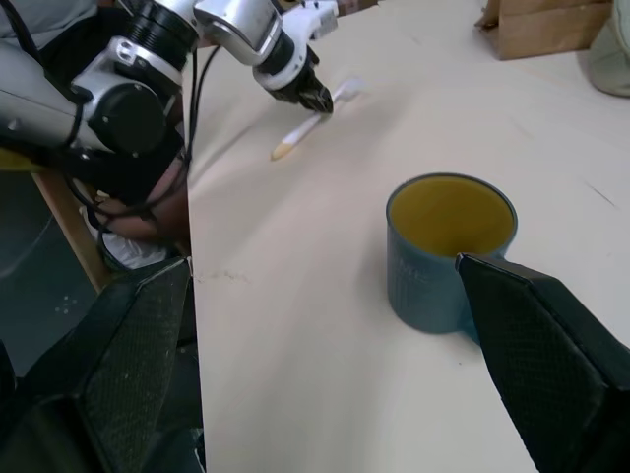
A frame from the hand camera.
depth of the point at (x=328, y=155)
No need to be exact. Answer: 0.44m
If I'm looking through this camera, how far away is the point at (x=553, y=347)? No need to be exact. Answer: 0.06m
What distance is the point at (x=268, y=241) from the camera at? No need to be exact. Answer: 0.37m
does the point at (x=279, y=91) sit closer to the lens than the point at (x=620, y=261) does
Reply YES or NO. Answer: NO
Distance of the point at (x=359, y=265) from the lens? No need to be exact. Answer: 0.33m
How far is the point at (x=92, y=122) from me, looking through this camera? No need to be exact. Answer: 0.30m
